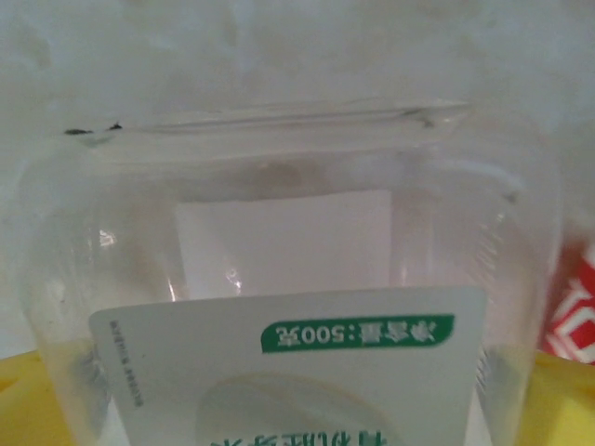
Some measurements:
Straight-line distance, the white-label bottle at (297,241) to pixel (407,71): 55 millimetres.
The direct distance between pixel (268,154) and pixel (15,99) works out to 67 millimetres.
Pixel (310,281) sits 114 millimetres from the camera.
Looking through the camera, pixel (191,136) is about 99 millimetres away.
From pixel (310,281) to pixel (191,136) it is 55 millimetres.
